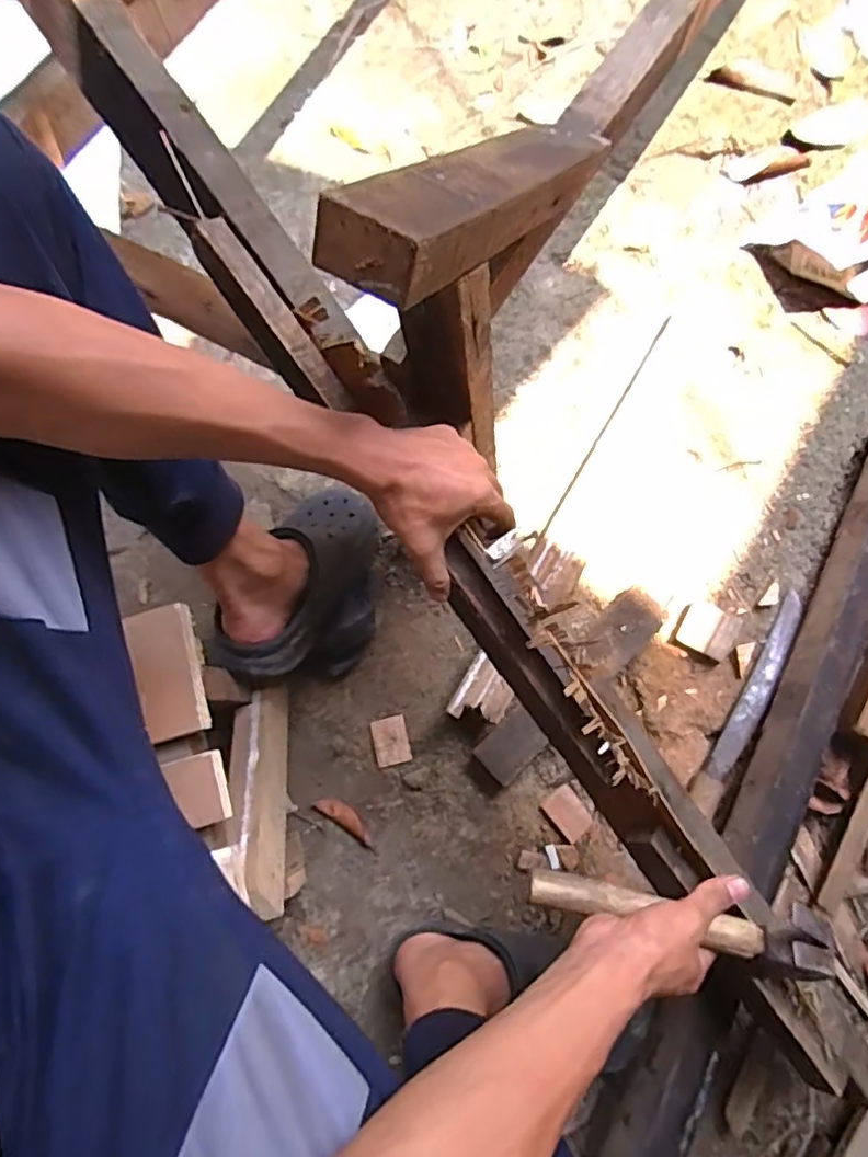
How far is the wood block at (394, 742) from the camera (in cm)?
79.4
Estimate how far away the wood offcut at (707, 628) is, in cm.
77.9
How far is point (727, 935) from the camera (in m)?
0.440
